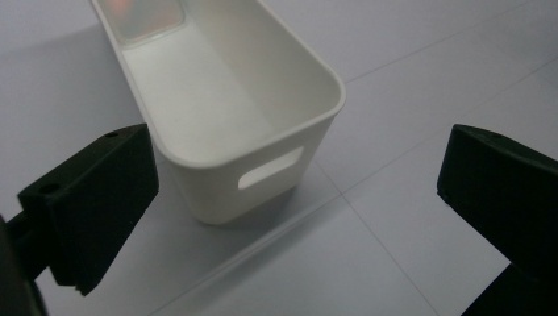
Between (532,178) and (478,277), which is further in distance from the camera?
(478,277)

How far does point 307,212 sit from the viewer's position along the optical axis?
0.212 metres

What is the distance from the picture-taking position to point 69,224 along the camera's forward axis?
0.056 meters

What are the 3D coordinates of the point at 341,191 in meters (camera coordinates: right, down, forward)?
(0.049, 0.026, 0.224)

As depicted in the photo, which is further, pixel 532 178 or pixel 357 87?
pixel 357 87

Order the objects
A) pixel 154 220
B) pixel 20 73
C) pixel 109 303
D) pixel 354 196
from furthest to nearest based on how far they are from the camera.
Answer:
pixel 20 73, pixel 354 196, pixel 154 220, pixel 109 303

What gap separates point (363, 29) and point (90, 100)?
301 mm

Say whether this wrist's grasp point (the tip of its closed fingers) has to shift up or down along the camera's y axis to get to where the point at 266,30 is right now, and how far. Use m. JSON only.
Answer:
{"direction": "up", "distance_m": 0.081}

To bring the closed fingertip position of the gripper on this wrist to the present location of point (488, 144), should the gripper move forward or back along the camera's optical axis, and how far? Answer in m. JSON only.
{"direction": "back", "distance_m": 0.035}

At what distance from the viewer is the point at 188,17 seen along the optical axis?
0.308 meters

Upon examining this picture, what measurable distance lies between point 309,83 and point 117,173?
0.128m

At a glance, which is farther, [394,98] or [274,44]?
[394,98]

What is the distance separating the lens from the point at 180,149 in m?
0.226

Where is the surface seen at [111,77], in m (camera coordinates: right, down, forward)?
(-0.153, -0.074, 0.258)

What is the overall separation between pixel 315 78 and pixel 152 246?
149mm

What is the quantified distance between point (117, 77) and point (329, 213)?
8.76 inches

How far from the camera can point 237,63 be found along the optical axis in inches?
10.20

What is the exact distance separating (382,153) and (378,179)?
27 mm

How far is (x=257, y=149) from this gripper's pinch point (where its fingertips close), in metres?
0.021

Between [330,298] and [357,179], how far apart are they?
93 millimetres

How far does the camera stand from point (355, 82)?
11.50 inches

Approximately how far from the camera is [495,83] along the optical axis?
12.47 inches

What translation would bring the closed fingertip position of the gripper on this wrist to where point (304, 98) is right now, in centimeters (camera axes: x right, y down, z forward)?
(1.2, -3.4, 7.6)

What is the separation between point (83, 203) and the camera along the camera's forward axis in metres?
0.060

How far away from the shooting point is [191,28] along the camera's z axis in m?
0.303

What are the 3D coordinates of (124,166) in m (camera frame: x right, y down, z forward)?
(-0.040, 0.002, 0.074)

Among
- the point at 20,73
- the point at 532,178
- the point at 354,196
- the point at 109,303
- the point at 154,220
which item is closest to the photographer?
the point at 532,178
